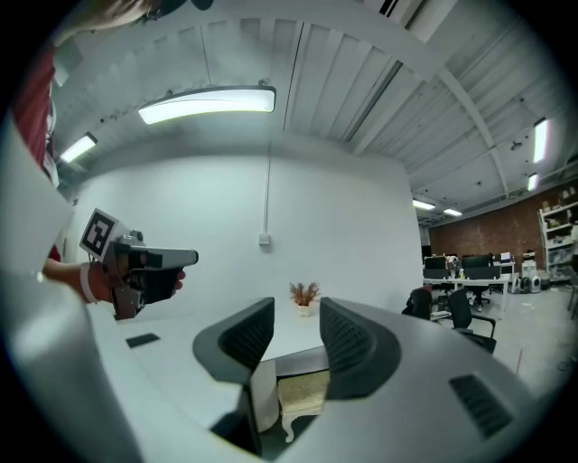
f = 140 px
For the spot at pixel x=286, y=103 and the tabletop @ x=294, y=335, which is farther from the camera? The spot at pixel x=286, y=103 is further away.
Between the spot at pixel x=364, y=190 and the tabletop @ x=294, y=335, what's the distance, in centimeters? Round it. About 154 centimeters, straight-line.
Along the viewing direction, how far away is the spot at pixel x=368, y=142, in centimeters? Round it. It's about 128 centimeters away.
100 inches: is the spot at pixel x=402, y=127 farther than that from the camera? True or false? false
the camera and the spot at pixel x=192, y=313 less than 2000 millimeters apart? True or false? true
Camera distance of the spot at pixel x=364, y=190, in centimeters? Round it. Maybe 144 centimeters.
